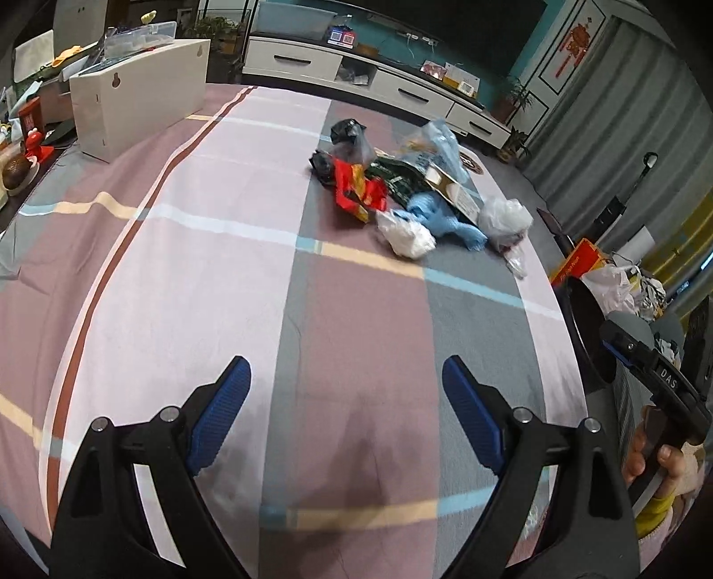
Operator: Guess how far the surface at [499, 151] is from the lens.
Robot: 77.4 inches.
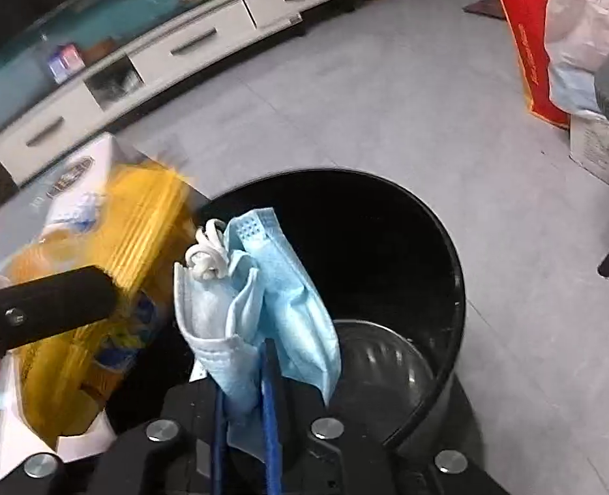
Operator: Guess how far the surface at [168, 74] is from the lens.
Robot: 66.8 inches.
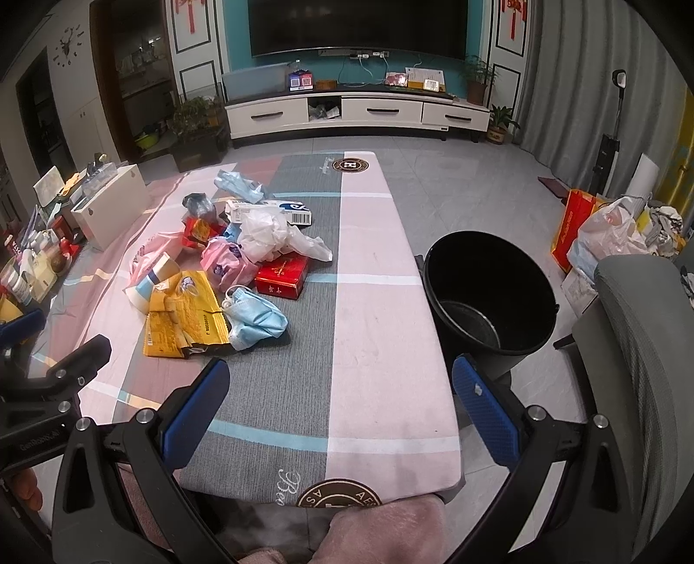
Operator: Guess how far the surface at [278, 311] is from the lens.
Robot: 11.2 inches.
